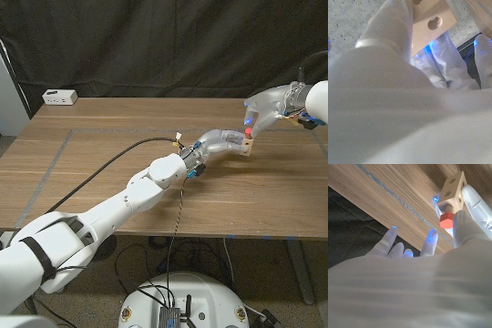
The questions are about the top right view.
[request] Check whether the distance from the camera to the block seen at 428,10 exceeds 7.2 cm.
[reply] yes
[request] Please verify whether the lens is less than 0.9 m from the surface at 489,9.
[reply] yes
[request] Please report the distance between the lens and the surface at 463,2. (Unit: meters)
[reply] approx. 0.731 m
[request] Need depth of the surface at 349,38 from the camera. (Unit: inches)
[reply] approx. 30.8 in
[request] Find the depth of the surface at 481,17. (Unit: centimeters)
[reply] approx. 58.1 cm
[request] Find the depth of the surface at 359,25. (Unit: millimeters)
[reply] approx. 754 mm
